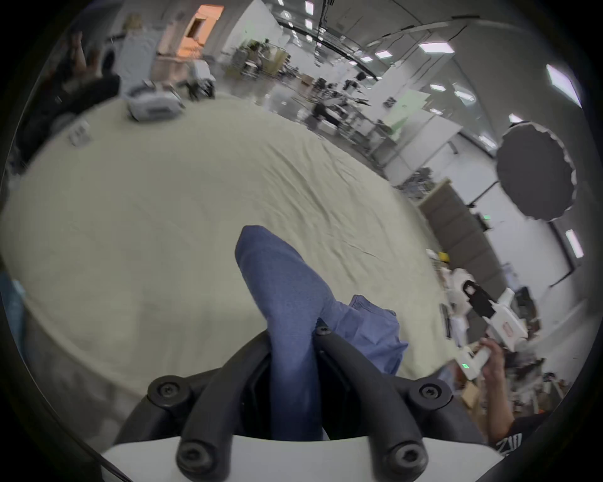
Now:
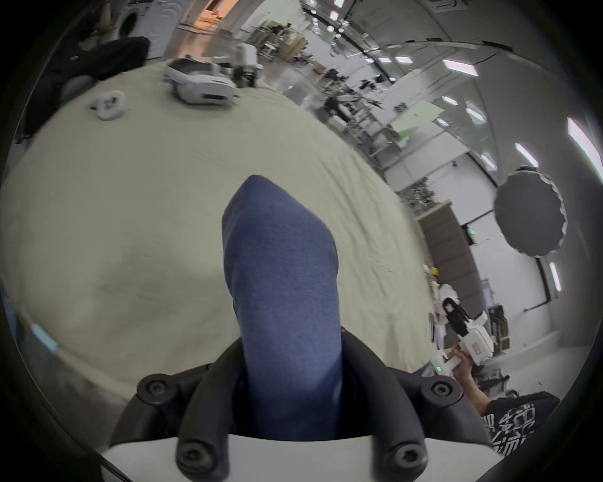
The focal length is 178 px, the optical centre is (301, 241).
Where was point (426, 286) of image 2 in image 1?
[434, 274]
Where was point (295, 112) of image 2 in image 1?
[257, 113]
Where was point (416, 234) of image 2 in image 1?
[416, 219]
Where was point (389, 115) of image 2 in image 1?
[379, 112]
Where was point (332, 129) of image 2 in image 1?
[320, 132]
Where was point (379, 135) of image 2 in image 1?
[372, 134]
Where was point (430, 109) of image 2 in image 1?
[416, 97]
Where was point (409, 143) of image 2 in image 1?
[403, 135]
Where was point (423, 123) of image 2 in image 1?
[412, 111]
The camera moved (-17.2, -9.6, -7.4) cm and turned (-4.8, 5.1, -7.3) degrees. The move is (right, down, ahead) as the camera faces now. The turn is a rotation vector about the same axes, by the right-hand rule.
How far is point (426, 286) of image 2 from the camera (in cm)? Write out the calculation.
Match in image 1: (434, 274)
Lens distortion: too large to triangulate
Estimated depth ≈ 87.1 cm
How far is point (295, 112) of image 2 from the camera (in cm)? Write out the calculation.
Match in image 1: (257, 113)
Lens distortion: too large to triangulate
Estimated depth ≈ 73.5 cm
